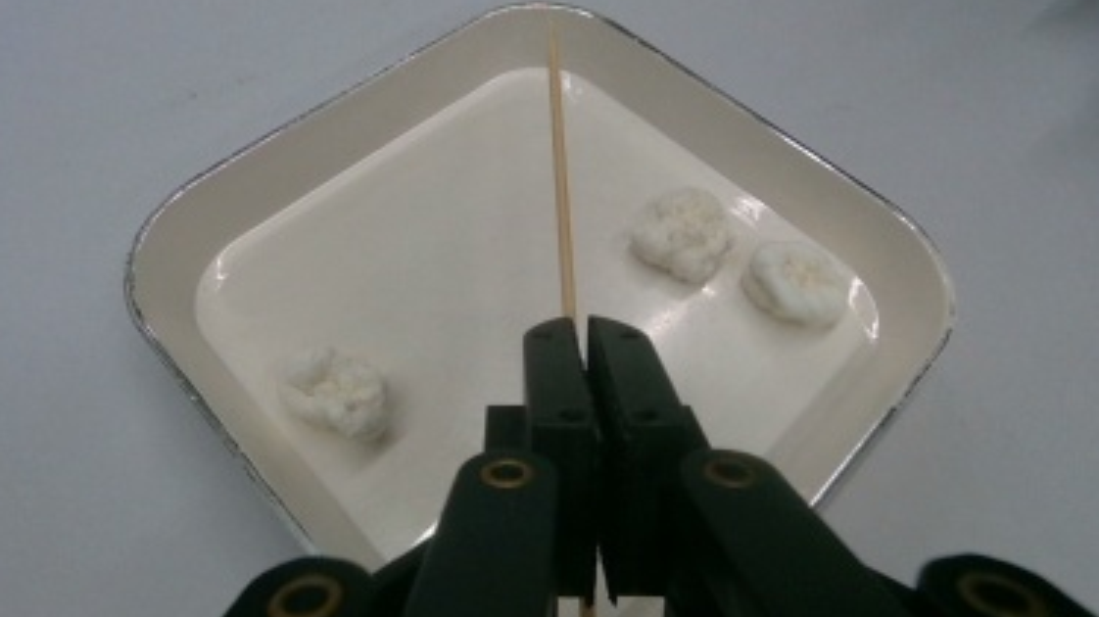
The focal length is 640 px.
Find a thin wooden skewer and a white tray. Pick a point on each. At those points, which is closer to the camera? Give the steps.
Thin wooden skewer: at (553, 57), depth ≈ 19.2 cm
White tray: at (357, 239), depth ≈ 16.6 cm
Comparison: 16.6 < 19.2
Closer: white tray
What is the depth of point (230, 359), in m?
0.148
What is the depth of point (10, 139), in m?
0.183
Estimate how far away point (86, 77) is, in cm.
19.6
